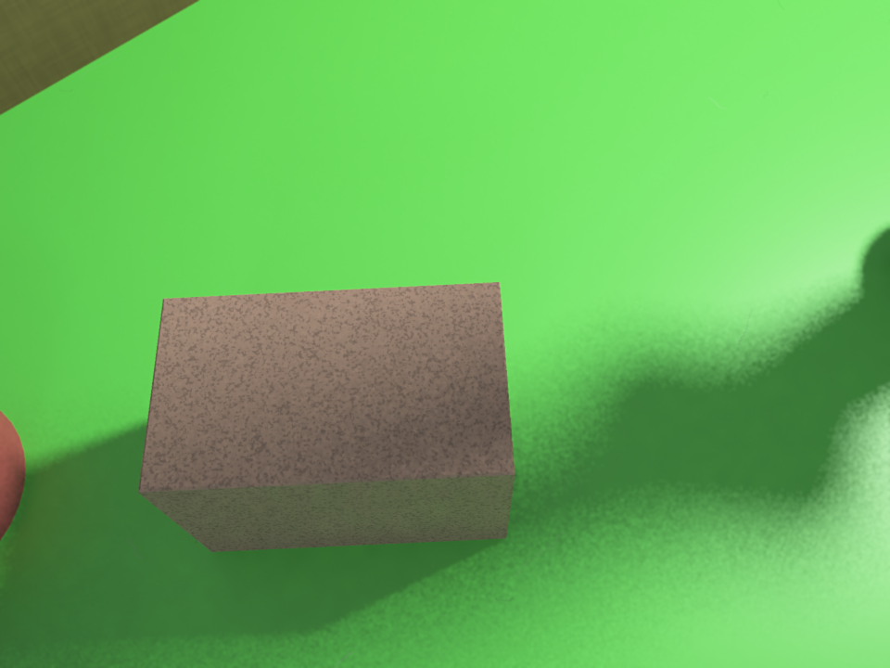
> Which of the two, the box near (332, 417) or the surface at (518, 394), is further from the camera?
surface at (518, 394)
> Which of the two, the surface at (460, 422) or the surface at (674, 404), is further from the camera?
surface at (674, 404)
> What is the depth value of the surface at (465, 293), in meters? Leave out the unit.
0.293
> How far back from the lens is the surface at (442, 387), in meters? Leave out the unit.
0.277
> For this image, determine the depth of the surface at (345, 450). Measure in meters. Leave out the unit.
0.269
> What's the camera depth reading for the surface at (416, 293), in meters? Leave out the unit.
0.294
